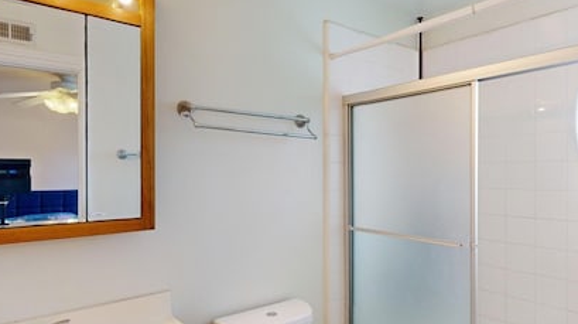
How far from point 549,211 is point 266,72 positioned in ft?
5.55

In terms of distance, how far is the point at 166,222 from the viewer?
63.8 inches

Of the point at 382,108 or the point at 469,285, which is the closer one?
the point at 469,285

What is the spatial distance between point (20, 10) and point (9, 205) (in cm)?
62

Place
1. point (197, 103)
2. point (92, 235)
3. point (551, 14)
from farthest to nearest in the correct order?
point (551, 14), point (197, 103), point (92, 235)

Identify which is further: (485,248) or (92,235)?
(485,248)

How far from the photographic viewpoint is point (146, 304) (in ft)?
5.06

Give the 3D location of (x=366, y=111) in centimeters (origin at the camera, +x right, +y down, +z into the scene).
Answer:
(43, -28, 214)

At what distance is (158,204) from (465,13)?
141 cm

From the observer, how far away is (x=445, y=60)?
8.36 ft

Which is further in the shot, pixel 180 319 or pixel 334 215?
pixel 334 215

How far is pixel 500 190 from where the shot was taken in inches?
88.3

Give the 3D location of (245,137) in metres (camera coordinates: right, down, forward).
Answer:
(-0.20, -0.11, 1.84)

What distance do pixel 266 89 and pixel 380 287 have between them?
47.2 inches

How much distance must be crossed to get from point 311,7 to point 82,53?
1.13 m

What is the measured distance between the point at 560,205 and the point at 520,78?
74cm

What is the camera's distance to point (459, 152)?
5.54 ft

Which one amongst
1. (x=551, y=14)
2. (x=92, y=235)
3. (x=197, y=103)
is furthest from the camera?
(x=551, y=14)

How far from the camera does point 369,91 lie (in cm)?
212

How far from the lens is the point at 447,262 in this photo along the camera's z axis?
175 cm

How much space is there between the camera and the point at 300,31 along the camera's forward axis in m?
2.03

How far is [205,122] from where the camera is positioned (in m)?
1.73

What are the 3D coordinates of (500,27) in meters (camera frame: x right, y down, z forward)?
(1.27, -0.80, 2.27)
